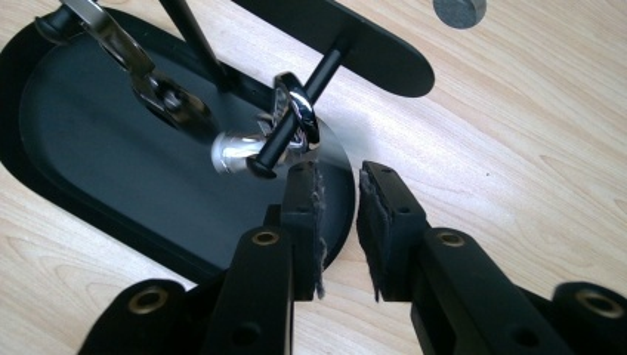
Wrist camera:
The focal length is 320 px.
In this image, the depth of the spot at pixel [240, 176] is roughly 26.7 cm.
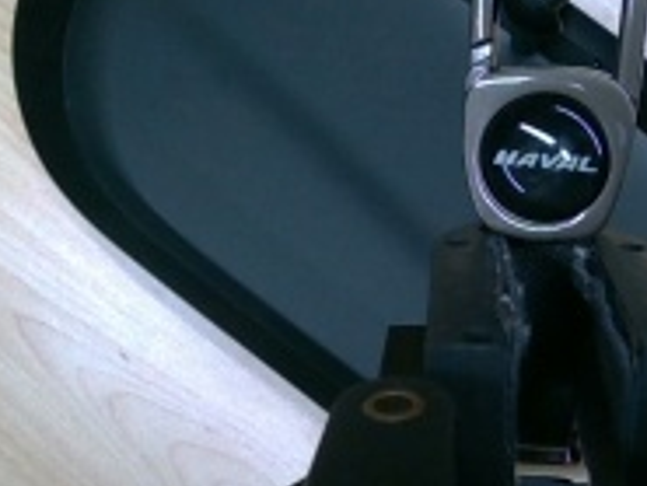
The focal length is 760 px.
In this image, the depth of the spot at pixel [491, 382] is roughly 7.6 cm.
